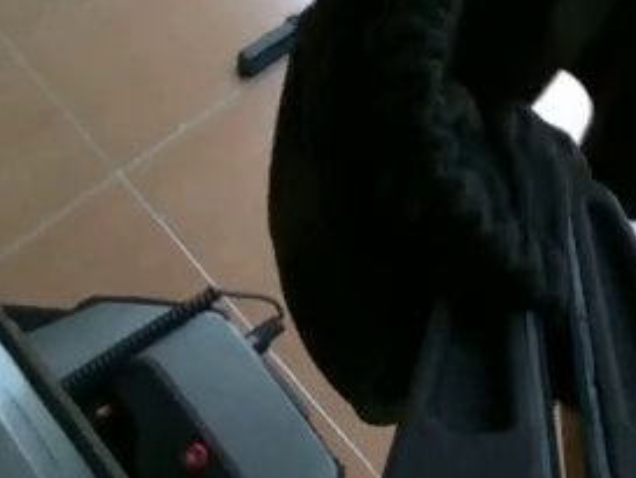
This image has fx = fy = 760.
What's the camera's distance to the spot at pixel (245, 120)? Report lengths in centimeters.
Roughly 130.6cm.
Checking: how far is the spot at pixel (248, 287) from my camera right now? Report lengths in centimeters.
Around 123.6cm.
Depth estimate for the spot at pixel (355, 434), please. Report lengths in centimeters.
Looks like 116.8cm.
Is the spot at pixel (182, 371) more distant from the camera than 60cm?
yep
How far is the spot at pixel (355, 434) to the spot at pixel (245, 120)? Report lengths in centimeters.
Roughly 54.5cm in a straight line.
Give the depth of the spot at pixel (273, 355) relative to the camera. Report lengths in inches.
47.3in or so.
